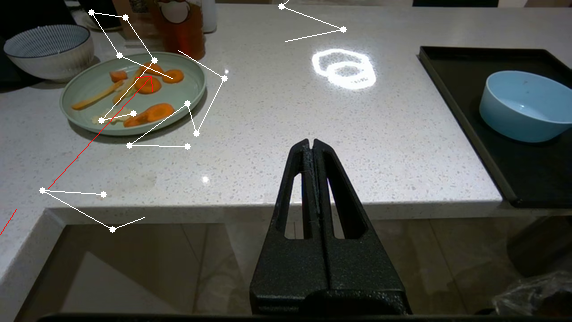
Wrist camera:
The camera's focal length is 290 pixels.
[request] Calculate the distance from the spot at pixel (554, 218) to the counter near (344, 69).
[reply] About 1.044 metres, straight-line.
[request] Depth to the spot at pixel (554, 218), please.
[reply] Depth: 1.023 metres.
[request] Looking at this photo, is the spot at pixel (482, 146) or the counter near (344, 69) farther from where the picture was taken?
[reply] It would be the counter near (344, 69).
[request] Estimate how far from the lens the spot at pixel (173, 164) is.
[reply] Estimated at 0.365 metres.
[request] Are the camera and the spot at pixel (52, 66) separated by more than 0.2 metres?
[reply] yep
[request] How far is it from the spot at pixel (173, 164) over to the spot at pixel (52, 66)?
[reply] Roughly 0.261 metres.
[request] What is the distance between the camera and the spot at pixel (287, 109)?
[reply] Somewhere near 0.443 metres.
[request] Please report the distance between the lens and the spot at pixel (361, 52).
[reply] 0.574 metres from the camera.
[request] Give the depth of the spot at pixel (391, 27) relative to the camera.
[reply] Close to 0.665 metres.
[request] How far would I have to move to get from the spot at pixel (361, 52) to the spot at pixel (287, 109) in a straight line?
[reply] Approximately 0.243 metres.
